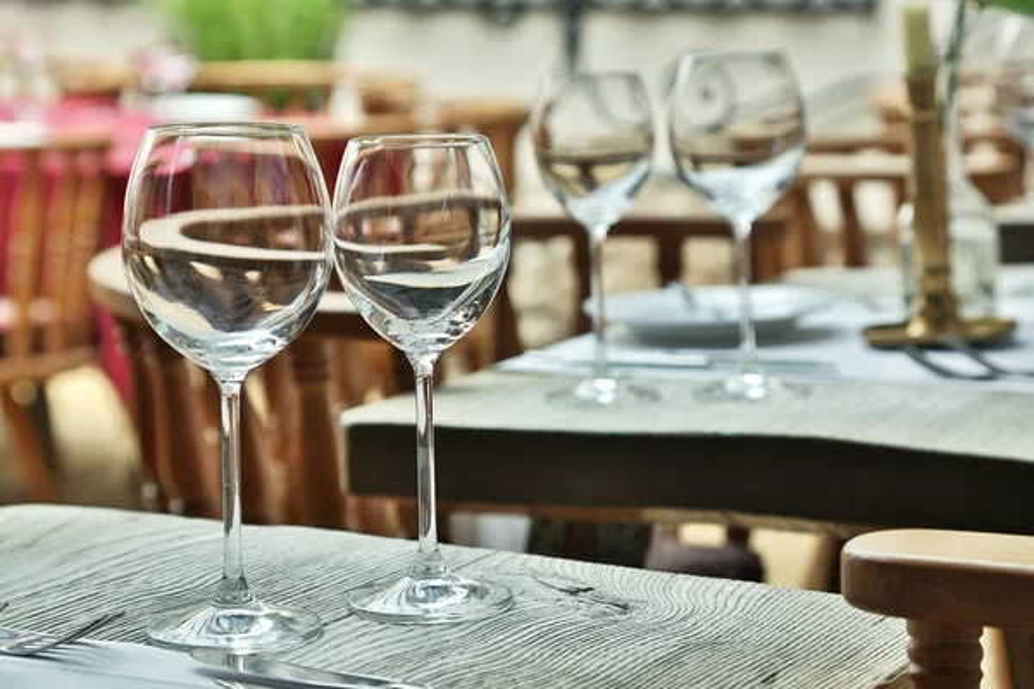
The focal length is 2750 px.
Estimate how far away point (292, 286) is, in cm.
115.9
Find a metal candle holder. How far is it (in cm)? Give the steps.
Position in the image: (933, 238)
Endpoints: (922, 69), (940, 341)
Apparent span = sqrt((940 - 922)^2 + (341 - 69)^2) = 273 px
Actual span ≈ 17.6 cm
Distance = focal length * actual span / apparent span = 2750 * 17.6 / 273 = 177.3 cm
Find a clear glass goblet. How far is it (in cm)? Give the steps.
Position in the image: (226, 310)
Endpoints: (226, 124), (231, 651)
Apparent span = sqrt((231 - 226)^2 + (651 - 124)^2) = 527 px
Actual span ≈ 22.2 cm
Distance = focal length * actual span / apparent span = 2750 * 22.2 / 527 = 115.8 cm
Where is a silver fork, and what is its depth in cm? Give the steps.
Position in the image: (945, 369)
Endpoints: (902, 350), (995, 378)
Apparent span = sqrt((995 - 902)^2 + (378 - 350)^2) = 97 px
Actual span ≈ 6.0 cm
Distance = focal length * actual span / apparent span = 2750 * 6.0 / 97 = 170.1 cm
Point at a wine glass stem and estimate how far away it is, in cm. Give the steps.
Position in the image: (231, 496)
Endpoints: (230, 378), (231, 605)
Apparent span = sqrt((231 - 230)^2 + (605 - 378)^2) = 227 px
Actual span ≈ 9.8 cm
Distance = focal length * actual span / apparent span = 2750 * 9.8 / 227 = 118.7 cm
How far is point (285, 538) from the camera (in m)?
1.314
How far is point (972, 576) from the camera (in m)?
1.143
